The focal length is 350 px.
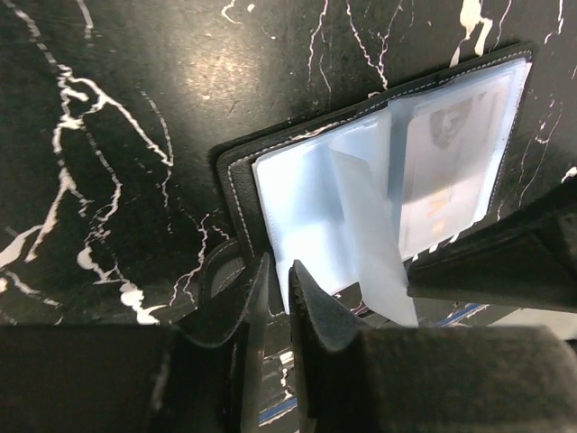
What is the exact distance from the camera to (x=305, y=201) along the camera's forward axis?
14.8 cm

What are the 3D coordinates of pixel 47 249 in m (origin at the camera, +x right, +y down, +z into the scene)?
(-0.080, 0.010, 0.120)

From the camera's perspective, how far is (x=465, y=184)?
0.612 ft

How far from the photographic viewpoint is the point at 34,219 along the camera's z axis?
0.369ft

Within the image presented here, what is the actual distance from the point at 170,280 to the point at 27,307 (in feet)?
0.169

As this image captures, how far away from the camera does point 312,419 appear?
72mm

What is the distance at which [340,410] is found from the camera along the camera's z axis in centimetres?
4.9

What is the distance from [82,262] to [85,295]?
0.016m

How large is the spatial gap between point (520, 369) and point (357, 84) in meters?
0.125

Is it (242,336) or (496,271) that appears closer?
(242,336)

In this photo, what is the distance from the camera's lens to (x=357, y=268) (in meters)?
0.175

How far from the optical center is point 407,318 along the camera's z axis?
0.502 feet

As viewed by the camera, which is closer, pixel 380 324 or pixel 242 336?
pixel 242 336

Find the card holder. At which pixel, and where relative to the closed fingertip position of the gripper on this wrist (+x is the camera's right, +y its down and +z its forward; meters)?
(297, 189), offset (0.008, -0.031, -0.006)

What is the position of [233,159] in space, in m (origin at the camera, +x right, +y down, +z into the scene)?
(-0.018, -0.022, 0.131)

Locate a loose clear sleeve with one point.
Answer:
[365, 234]

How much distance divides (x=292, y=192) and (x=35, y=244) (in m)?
0.092

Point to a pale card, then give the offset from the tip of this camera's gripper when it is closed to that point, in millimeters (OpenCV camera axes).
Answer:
(455, 162), offset (87, -46, 23)

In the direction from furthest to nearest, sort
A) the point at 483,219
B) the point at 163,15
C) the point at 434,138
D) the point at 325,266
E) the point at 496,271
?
the point at 483,219
the point at 325,266
the point at 434,138
the point at 496,271
the point at 163,15

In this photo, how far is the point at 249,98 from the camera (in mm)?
122
